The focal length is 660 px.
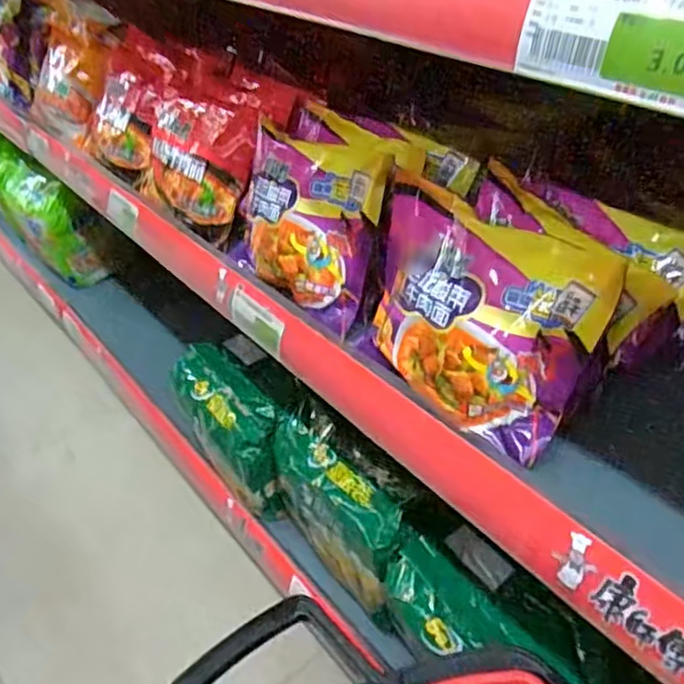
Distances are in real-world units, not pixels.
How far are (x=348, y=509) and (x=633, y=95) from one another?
456mm

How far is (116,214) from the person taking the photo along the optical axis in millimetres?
778

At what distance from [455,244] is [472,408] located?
11.1 centimetres

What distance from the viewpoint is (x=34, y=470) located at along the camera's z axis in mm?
1001

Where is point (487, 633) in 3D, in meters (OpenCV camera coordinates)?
(0.117, 0.234, 0.529)

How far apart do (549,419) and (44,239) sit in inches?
36.32

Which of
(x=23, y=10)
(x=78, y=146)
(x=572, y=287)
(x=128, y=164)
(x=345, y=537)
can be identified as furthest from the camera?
(x=23, y=10)

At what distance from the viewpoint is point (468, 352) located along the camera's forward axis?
0.43 metres

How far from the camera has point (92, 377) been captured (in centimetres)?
106.3

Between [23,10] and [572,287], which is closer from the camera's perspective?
[572,287]

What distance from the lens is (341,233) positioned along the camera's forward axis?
0.53 m

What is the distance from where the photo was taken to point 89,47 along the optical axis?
811 millimetres

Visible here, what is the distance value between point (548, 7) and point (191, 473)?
78.6cm

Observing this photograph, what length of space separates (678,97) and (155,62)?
658 millimetres

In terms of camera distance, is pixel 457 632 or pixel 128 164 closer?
pixel 457 632

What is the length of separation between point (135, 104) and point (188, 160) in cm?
15.7

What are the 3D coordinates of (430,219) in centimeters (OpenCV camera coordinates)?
(6.1, -8.6, 45.9)

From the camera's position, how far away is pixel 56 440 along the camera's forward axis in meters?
1.01

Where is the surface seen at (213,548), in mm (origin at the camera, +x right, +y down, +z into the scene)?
(-197, 318, 1013)

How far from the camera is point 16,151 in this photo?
1.06 m

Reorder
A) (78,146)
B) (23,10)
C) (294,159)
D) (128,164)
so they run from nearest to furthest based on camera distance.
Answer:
1. (294,159)
2. (128,164)
3. (78,146)
4. (23,10)

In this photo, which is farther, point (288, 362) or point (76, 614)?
point (76, 614)

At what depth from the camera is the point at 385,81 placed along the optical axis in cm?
62.0
